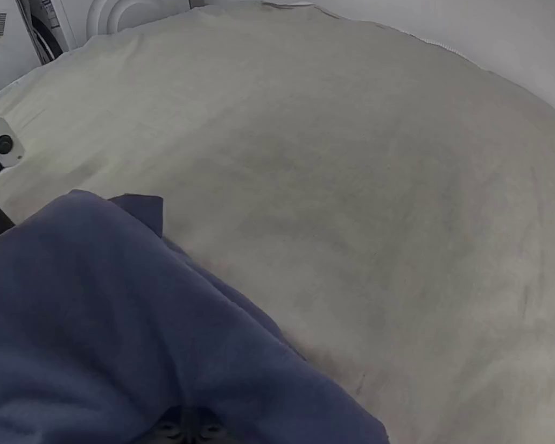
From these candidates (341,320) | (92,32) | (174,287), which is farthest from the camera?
(92,32)

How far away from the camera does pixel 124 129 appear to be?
0.961 feet

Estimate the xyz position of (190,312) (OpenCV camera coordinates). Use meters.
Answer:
(-0.034, 0.036, 0.115)

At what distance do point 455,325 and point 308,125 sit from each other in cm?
21.2

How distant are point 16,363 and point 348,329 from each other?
16.1 centimetres

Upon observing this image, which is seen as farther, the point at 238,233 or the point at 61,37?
the point at 61,37

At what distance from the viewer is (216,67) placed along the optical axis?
0.410 m

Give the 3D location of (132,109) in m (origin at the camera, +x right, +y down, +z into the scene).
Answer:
(-0.164, -0.142, 0.327)

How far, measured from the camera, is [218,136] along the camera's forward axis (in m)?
0.275

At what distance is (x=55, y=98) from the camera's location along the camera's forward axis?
1.301 feet

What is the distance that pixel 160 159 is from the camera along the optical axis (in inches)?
9.92

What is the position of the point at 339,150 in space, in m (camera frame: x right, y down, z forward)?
(0.055, -0.062, 0.265)

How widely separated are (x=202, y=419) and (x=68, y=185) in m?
0.242

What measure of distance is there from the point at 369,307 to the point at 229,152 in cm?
16.8

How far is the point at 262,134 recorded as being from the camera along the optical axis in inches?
10.93

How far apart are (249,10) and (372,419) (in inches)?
39.39

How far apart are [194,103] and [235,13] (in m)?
0.642

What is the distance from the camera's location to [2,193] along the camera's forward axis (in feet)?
0.751

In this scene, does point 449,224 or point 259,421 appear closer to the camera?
point 259,421

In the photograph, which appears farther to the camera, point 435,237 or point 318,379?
point 435,237

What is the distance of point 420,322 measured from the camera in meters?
0.160

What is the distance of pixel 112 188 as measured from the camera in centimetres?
22.5

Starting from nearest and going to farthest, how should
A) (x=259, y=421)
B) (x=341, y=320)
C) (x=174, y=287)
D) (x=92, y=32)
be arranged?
(x=259, y=421), (x=174, y=287), (x=341, y=320), (x=92, y=32)
